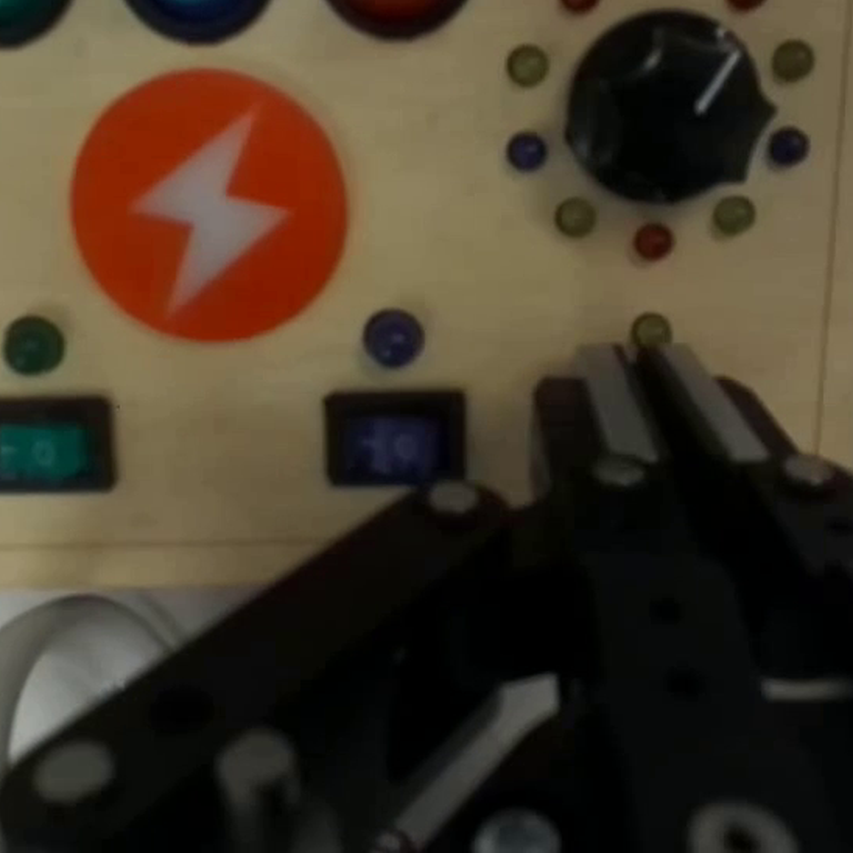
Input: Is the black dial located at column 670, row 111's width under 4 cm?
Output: yes
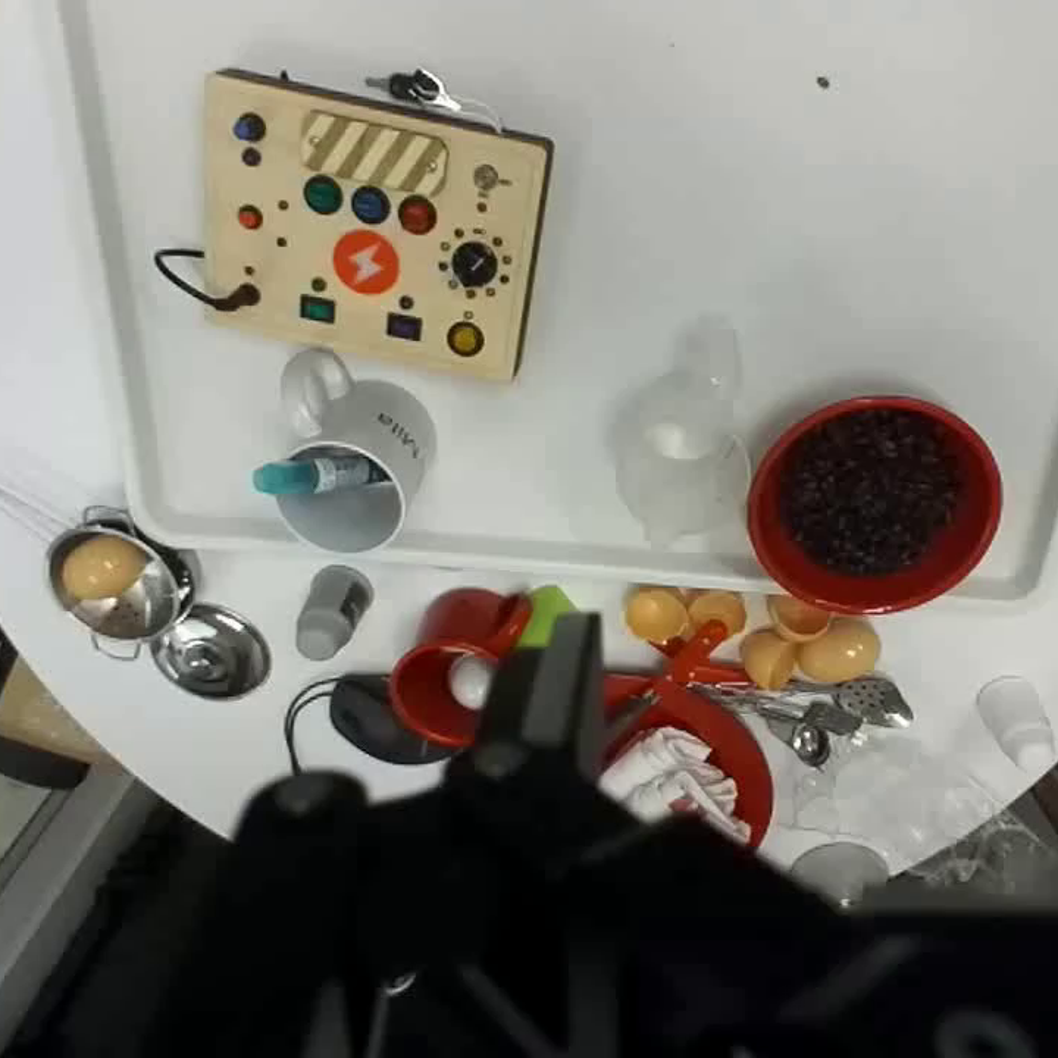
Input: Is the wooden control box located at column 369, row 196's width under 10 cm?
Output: no
